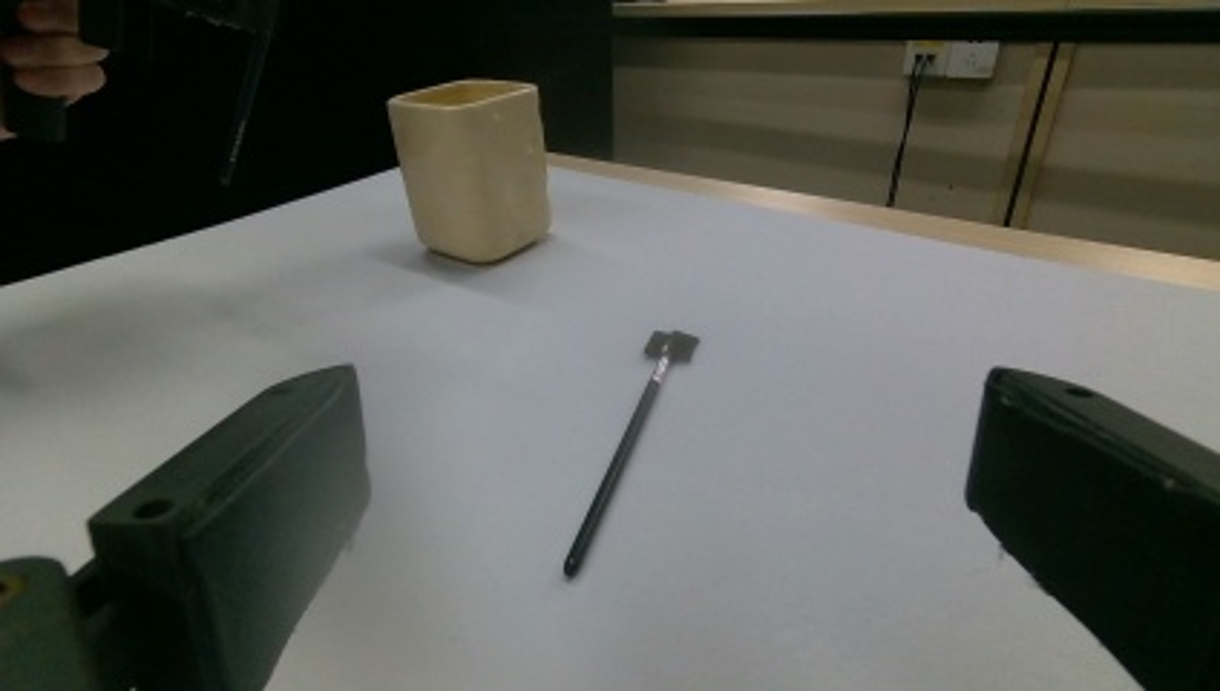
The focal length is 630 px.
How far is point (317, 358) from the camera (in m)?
0.353
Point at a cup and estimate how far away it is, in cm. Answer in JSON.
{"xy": [470, 171], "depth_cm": 40.2}
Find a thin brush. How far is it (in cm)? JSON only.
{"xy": [625, 447], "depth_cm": 26.9}
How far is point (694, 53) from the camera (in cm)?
156.4
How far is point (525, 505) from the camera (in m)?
0.248
